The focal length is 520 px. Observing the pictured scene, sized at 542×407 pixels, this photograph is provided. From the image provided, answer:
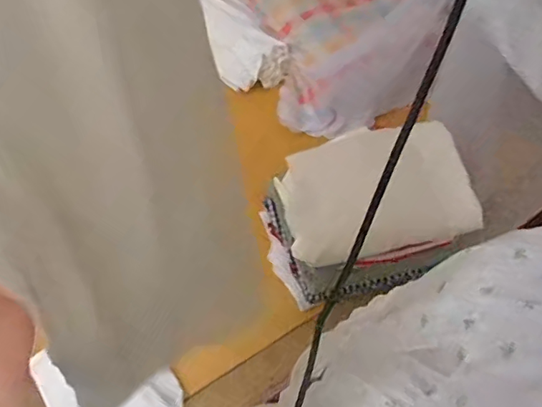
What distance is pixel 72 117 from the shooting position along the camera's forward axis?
29.6cm

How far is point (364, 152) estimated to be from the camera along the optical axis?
79.6 cm

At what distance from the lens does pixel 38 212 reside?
0.288m

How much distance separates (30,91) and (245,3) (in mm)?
974

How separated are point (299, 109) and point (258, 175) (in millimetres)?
175

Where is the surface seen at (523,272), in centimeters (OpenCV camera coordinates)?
(12.0, 3.3, 24.9)

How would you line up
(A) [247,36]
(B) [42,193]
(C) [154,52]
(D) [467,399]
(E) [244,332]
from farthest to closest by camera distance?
(A) [247,36] > (E) [244,332] > (C) [154,52] > (B) [42,193] > (D) [467,399]

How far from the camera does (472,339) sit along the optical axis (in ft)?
0.846

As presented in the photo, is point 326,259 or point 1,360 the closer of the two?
point 1,360

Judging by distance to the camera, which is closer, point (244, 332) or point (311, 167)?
point (311, 167)

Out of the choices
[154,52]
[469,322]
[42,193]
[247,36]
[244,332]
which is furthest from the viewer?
[247,36]

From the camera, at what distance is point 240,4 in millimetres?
1165

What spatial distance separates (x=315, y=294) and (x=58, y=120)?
608mm

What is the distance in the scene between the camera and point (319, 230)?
75.8cm

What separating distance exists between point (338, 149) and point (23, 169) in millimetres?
570

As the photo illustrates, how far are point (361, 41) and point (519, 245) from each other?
0.732 m

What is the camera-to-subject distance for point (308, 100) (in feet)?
3.381

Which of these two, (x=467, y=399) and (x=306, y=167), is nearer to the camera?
(x=467, y=399)

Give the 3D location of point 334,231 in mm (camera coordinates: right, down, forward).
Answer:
(93, 41, 760)

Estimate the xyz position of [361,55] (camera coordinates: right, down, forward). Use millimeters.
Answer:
(159, -261, 922)

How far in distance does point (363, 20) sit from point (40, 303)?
0.788m

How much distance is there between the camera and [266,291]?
903 mm

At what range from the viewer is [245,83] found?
3.447 feet
